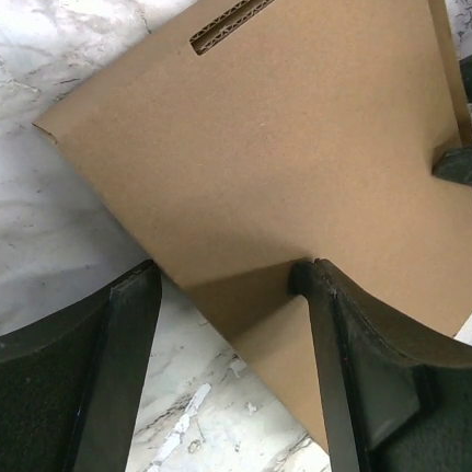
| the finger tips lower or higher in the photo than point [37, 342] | higher |
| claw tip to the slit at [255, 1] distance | 8 centimeters |
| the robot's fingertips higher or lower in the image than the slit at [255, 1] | lower |
